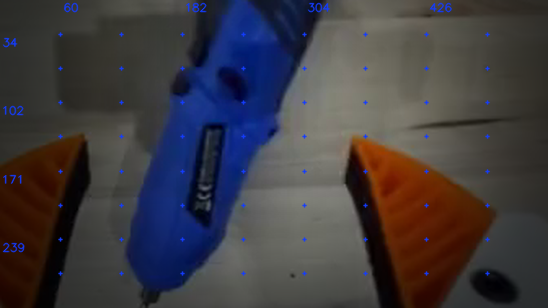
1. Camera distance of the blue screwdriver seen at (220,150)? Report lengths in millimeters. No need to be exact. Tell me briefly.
The blue screwdriver seen at (220,150) sits about 268 millimeters away.
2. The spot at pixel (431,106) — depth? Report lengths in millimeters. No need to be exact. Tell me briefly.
337 millimeters.
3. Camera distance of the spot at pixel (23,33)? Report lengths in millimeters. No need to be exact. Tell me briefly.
Estimated at 272 millimeters.
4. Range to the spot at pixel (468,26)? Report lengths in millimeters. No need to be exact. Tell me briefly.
About 321 millimeters from the camera.
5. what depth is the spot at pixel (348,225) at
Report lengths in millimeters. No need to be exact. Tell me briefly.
About 359 millimeters.
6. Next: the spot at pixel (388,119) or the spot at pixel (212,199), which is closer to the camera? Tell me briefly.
The spot at pixel (212,199), it seems.
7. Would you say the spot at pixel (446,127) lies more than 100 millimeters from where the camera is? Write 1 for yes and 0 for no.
1
